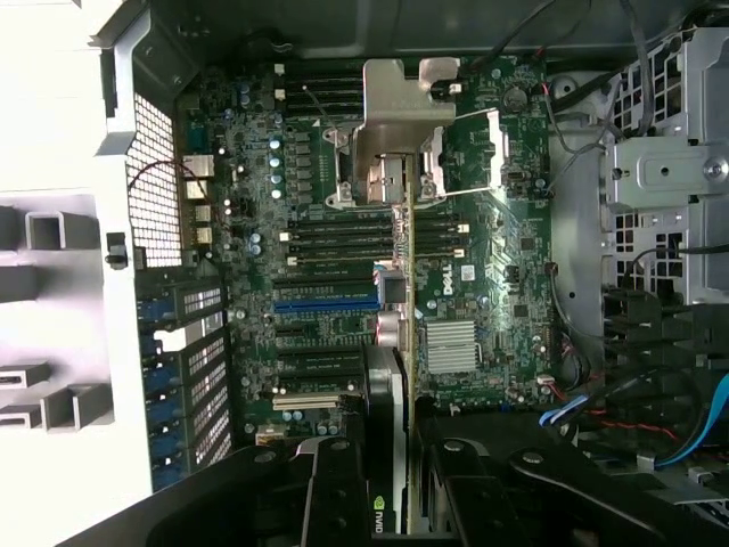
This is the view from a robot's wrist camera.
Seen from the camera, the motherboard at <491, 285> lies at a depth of 0.393 m.
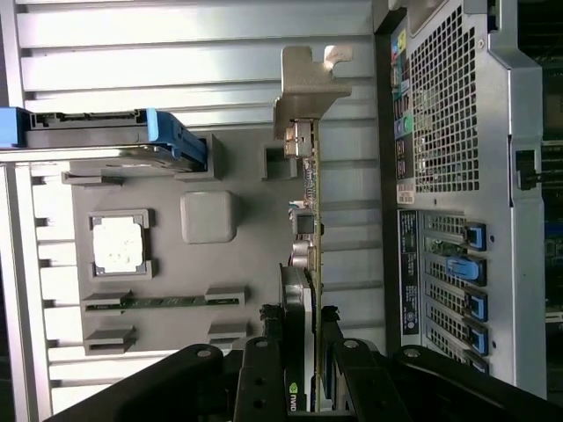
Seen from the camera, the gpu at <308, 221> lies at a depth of 0.147 m.
